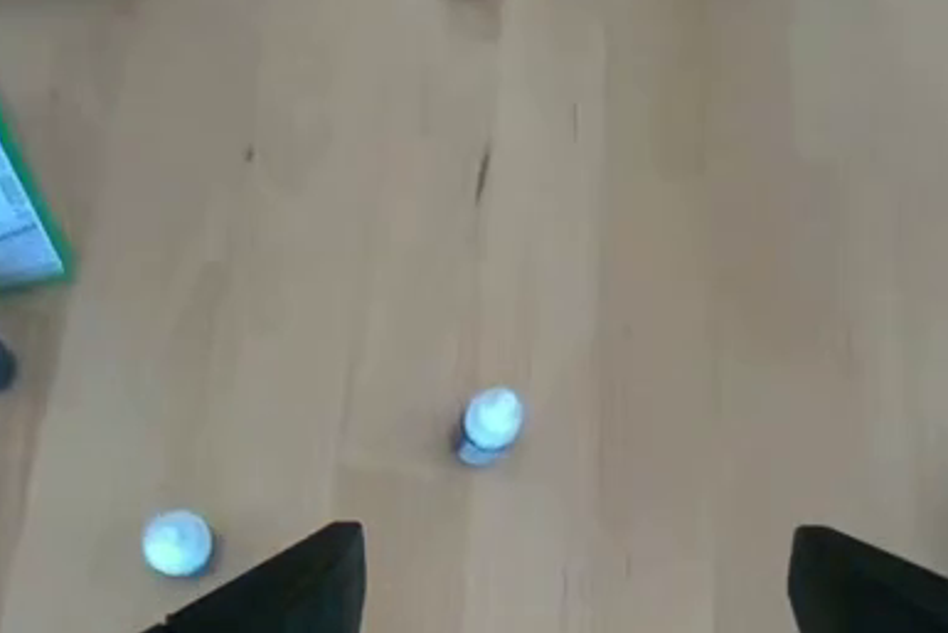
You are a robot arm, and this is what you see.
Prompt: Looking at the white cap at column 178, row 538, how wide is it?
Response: Approximately 18 mm.

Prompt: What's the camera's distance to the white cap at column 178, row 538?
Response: Approximately 216 mm.

